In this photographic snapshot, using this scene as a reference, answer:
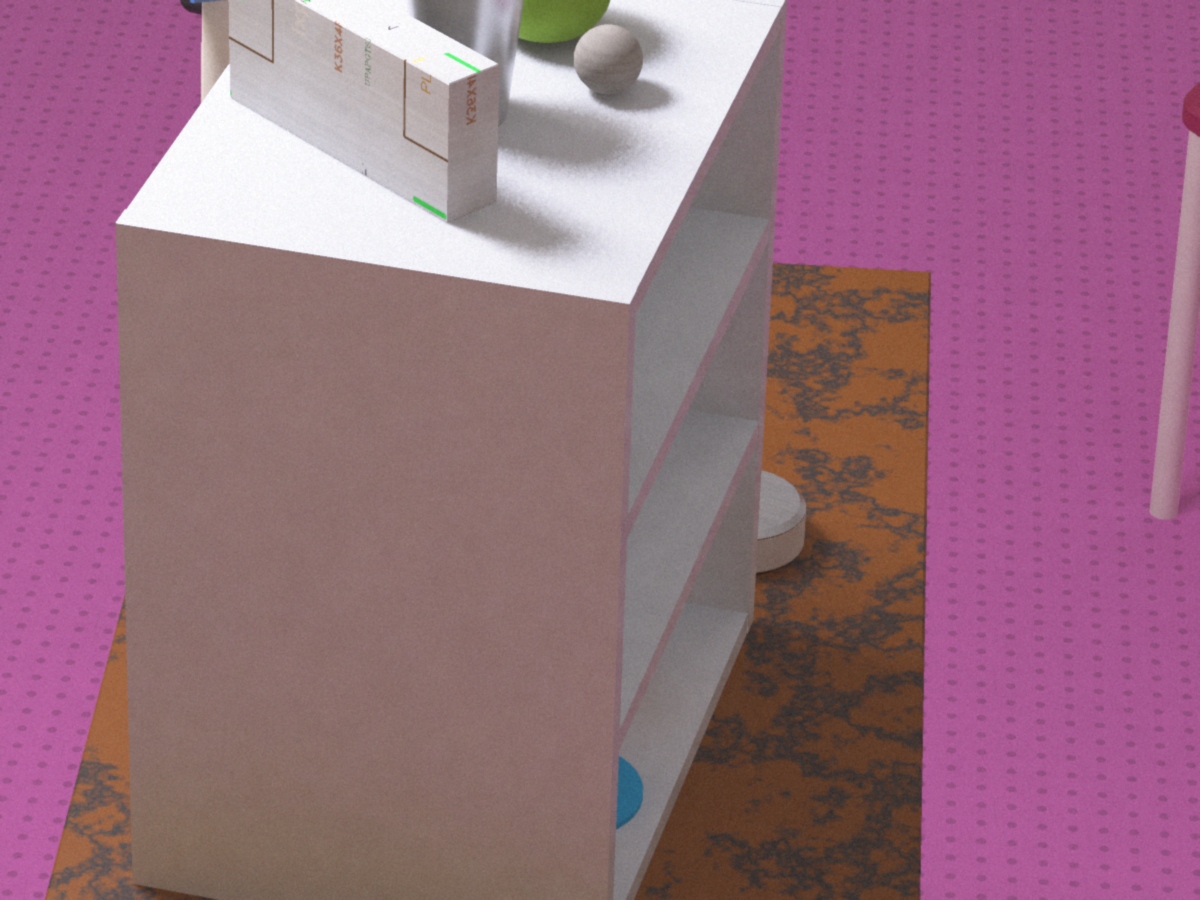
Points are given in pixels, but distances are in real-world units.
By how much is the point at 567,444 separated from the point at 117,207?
109.45 inches

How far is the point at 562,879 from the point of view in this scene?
288.5 cm

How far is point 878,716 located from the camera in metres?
3.138

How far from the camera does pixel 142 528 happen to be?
283.2 cm

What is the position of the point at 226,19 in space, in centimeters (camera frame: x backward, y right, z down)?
(-318.7, -23.8, -27.4)

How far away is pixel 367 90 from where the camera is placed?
9.032ft

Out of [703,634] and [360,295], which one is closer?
[360,295]

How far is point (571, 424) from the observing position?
107.14 inches

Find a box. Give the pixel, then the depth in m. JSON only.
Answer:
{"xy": [373, 95], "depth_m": 2.751}

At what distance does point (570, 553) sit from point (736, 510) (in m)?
0.413

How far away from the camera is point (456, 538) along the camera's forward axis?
2.780 m

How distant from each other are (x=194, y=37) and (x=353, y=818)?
117.76 inches

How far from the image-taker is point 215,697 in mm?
2881

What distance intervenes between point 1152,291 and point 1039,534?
1.670 ft

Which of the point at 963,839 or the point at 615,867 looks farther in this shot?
the point at 963,839

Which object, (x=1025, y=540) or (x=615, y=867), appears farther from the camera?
(x=1025, y=540)

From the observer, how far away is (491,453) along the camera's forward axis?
274.5 centimetres

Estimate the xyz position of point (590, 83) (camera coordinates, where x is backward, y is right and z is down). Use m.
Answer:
(-2.858, -0.005, -0.209)
